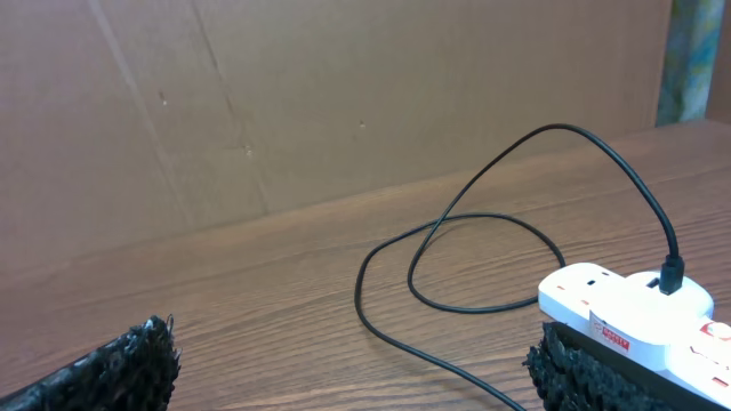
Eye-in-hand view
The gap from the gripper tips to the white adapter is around 23 centimetres.
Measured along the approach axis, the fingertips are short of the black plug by 13 centimetres.
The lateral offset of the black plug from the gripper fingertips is 20 centimetres right.
